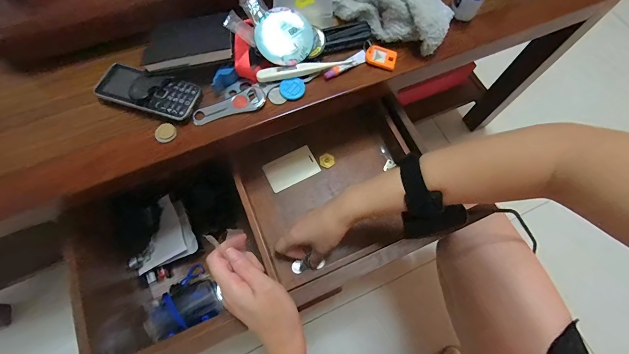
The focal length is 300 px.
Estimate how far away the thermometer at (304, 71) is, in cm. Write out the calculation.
Endpoints: (256, 76), (352, 61)
Physical size ≈ 12.3 cm
Size in pixels = √((352 - 256)² + (76 - 61)²) = 97 px
Distance = focal length × physical size / size in pixels = 300 × 12.3 / 97 = 38.0 cm
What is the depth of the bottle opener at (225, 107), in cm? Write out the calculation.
Endpoints: (193, 123), (264, 94)
Physical size ≈ 9.4 cm
Size in pixels = √((264 - 193)² + (123 - 94)²) = 77 px
Distance = focal length × physical size / size in pixels = 300 × 9.4 / 77 = 36.6 cm
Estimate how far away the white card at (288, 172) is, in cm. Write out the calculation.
Endpoints: (267, 181), (315, 158)
Physical size ≈ 8.8 cm
Size in pixels = √((315 - 267)² + (181 - 158)²) = 53 px
Distance = focal length × physical size / size in pixels = 300 × 8.8 / 53 = 49.8 cm
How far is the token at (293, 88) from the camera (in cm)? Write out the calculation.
Endpoints: (279, 89), (305, 89)
Physical size ≈ 3.4 cm
Size in pixels = 305 - 279 = 26 px
Distance = focal length × physical size / size in pixels = 300 × 3.4 / 26 = 39.2 cm
